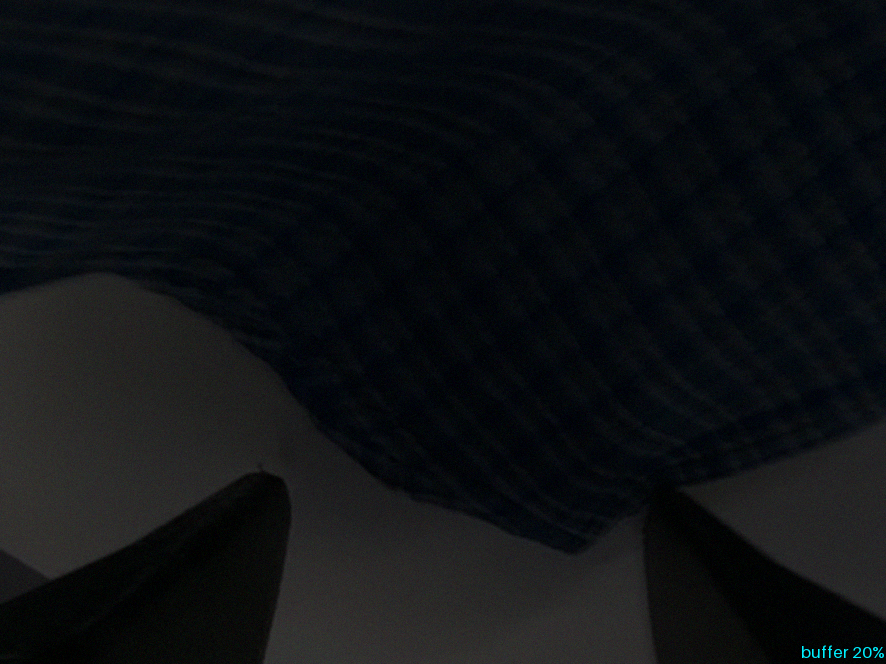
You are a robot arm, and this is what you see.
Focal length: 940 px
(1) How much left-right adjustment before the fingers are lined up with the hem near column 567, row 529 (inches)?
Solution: Right 0.7 inches
